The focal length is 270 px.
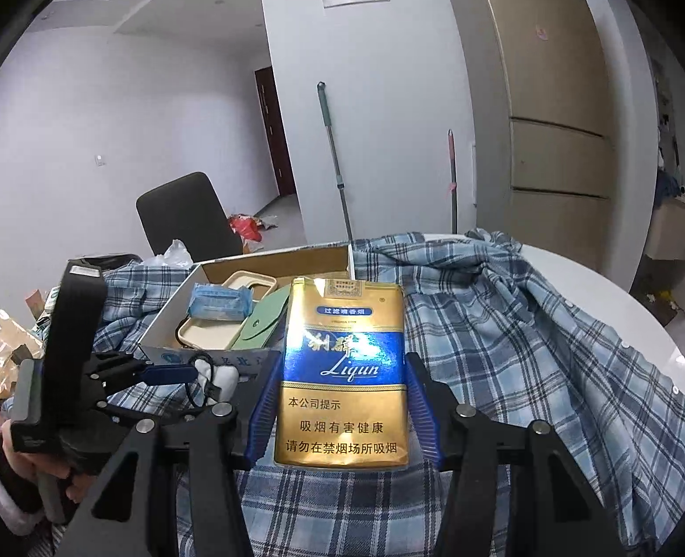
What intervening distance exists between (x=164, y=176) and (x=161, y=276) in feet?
6.788

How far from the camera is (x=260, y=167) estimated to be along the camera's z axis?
11.623ft

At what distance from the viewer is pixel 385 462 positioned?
84 mm

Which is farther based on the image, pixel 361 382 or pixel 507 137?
pixel 507 137

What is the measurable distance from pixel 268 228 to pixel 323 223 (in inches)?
67.72

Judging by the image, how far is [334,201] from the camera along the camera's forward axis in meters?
1.397

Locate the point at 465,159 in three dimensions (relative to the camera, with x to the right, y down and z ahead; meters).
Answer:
(0.615, -0.599, 1.165)

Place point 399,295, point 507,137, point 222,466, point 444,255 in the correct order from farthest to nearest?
point 507,137 → point 444,255 → point 399,295 → point 222,466

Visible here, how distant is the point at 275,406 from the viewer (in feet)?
0.305

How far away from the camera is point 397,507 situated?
124 millimetres

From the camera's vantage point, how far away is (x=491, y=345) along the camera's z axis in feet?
0.742

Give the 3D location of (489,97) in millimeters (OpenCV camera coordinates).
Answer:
(572, -710, 763)

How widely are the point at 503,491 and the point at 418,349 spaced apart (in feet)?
0.501

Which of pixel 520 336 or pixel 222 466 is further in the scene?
pixel 520 336

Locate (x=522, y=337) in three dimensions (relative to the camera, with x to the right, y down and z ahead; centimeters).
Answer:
(16.3, 5.2, 20.1)

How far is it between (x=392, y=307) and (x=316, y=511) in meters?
0.144

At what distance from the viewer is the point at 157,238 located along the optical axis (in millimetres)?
949

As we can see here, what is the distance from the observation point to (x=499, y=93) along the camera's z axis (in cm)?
66.8

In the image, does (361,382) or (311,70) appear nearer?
(361,382)

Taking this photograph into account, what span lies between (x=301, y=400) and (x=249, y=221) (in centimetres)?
259.6

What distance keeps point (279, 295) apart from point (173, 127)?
8.328 ft

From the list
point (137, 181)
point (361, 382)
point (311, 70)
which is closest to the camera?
point (361, 382)

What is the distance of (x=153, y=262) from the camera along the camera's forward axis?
40.7 centimetres
